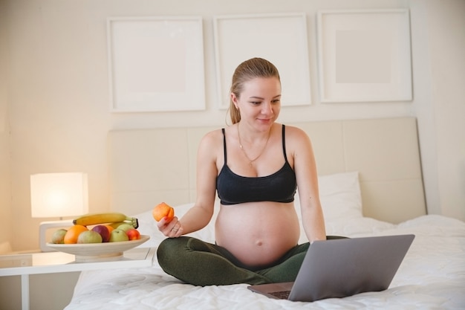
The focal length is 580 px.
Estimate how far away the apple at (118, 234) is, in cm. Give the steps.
Edges: (109, 239), (128, 239)
True span ≈ 7.5 cm
Span in the image = 128 − 109 = 19 px
Distance = focal length × true span ÷ span in the image = 580 × 7.5 ÷ 19 = 228.9 cm
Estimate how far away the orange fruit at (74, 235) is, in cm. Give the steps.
Edges: (81, 225), (65, 243)
True span ≈ 9.3 cm
Span in the image = √((81 − 65)² + (243 − 225)²) = 24 px
Distance = focal length × true span ÷ span in the image = 580 × 9.3 ÷ 24 = 224.8 cm
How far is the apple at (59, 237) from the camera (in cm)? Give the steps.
Edges: (51, 242), (66, 230)
True span ≈ 7.6 cm
Span in the image = √((66 − 51)² + (242 − 230)²) = 19 px
Distance = focal length × true span ÷ span in the image = 580 × 7.6 ÷ 19 = 232.0 cm
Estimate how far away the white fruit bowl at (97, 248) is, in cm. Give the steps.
Edges: (47, 246), (149, 238)
True span ≈ 38.2 cm
Span in the image = √((149 − 47)² + (246 − 238)²) = 102 px
Distance = focal length × true span ÷ span in the image = 580 × 38.2 ÷ 102 = 217.2 cm
